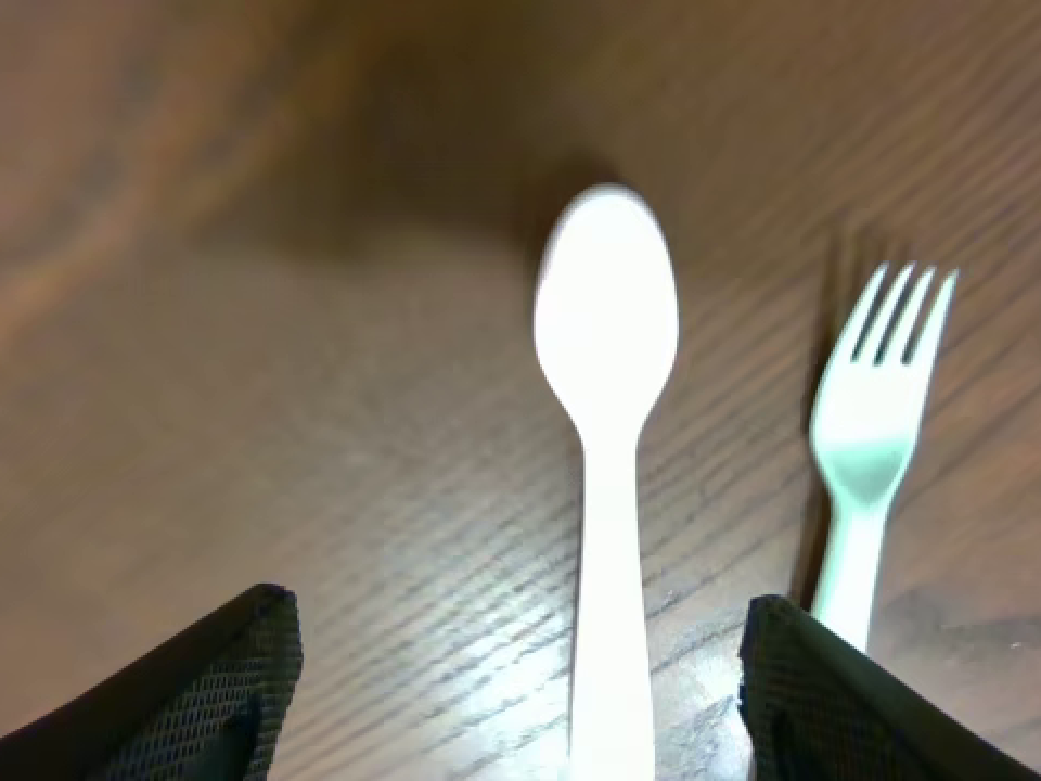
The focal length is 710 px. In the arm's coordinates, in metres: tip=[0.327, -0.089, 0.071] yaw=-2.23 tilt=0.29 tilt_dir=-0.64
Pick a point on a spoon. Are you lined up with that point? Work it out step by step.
Spoon: pixel (606, 285)
Where the gripper would land: (518, 478)
Offset right in the image ≈ 0.020 m
Offset up in the image ≈ 0.048 m
Image right, in the arm's axes = (cos(yaw), sin(yaw)) = (cos(-2.23), sin(-2.23)) = (-0.612, -0.790)
Image up, in the arm's axes = (-sin(yaw), cos(yaw)) = (0.790, -0.612)
Move = offset right · image right + offset up · image up = 0.020 · (-0.612, -0.790) + 0.048 · (0.790, -0.612) = (0.026, -0.045) m
New position = tip + move = (0.327, -0.089) + (0.026, -0.045) = (0.353, -0.134) m
Length of the move = √(0.026² + (-0.045)²) = 0.052 m
Lined up (within 0.02 m)? 0.052 ≥ 0.02, so no
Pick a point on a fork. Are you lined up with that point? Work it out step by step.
Fork: pixel (872, 393)
Where the gripper would land: (518, 478)
Offset right in the image ≈ 0.086 m
Offset up in the image ≈ 0.023 m
Image right, in the arm's axes = (cos(yaw), sin(yaw)) = (cos(-2.23), sin(-2.23)) = (-0.612, -0.790)
Image up, in the arm's axes = (-sin(yaw), cos(yaw)) = (0.790, -0.612)
Move = offset right · image right + offset up · image up = 0.086 · (-0.612, -0.790) + 0.023 · (0.790, -0.612) = (-0.034, -0.082) m
New position = tip + move = (0.327, -0.089) + (-0.034, -0.082) = (0.293, -0.171) m
Length of the move = √((-0.034)² + (-0.082)²) = 0.089 m
Lined up (within 0.02 m)? 0.089 ≥ 0.02, so no
